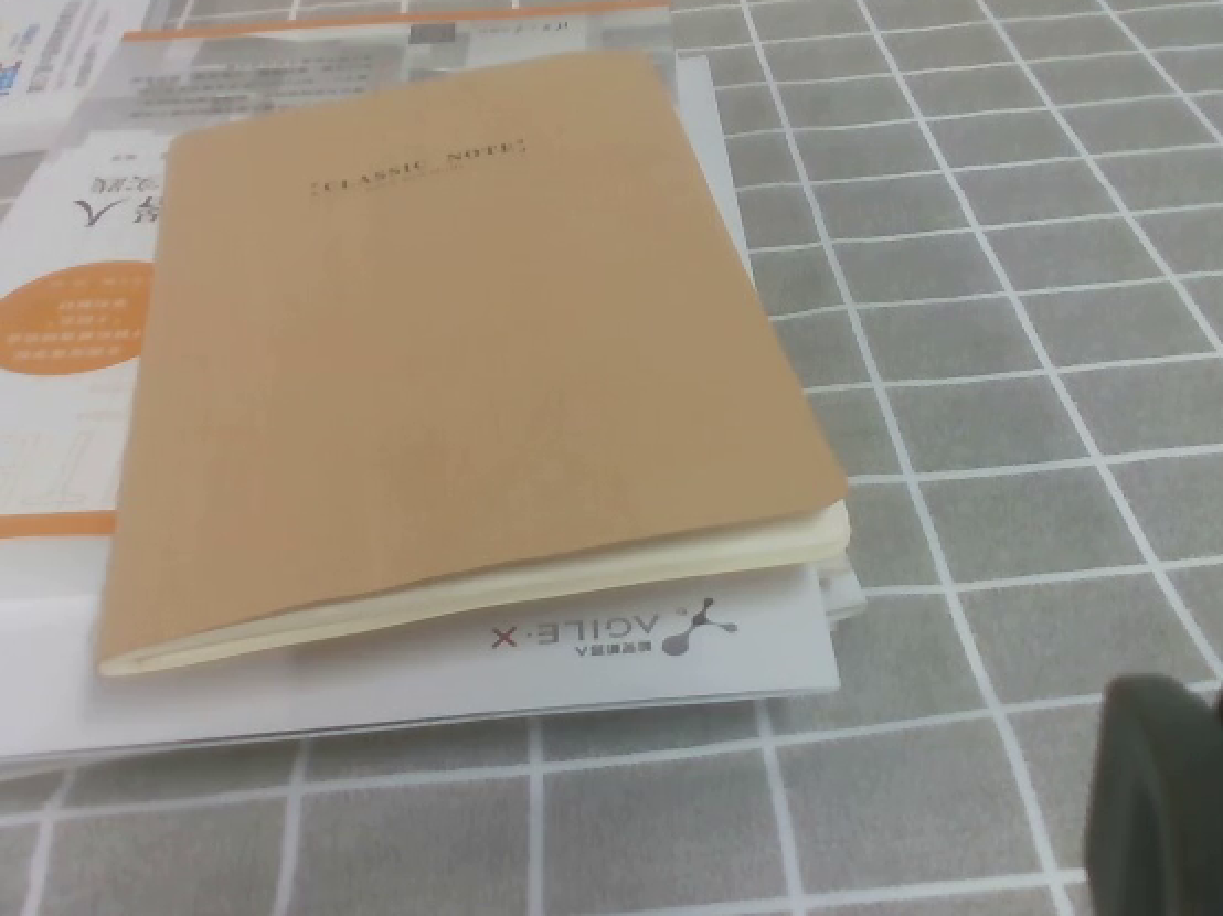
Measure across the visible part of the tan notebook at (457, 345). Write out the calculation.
Actual size ~ 13.8 cm
Edges: (136, 397), (757, 298)
Apparent size = sqrt((757 - 136)**2 + (397 - 298)**2) = 629 px
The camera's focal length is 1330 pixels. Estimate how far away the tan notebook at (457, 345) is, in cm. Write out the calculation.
Distance from the camera = focal length * actual size / apparent size = 1330 * 13.8 / 629 = 29.2 cm
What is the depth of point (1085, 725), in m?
0.27
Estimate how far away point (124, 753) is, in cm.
25.6
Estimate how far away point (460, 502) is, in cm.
25.6
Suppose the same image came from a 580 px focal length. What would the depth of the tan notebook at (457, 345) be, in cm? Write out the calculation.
Distance from the camera = focal length * actual size / apparent size = 580 * 13.8 / 629 = 12.7 cm
